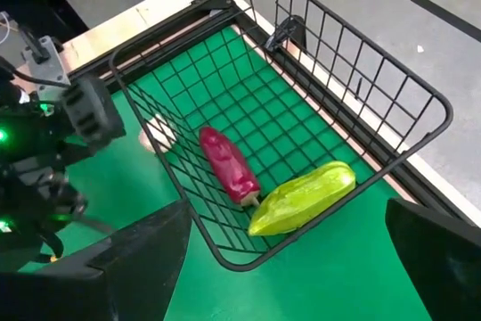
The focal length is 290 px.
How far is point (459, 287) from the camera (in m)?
0.073
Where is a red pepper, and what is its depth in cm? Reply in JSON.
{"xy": [238, 179], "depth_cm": 33.4}
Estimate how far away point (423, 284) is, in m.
0.086
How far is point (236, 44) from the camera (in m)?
0.488
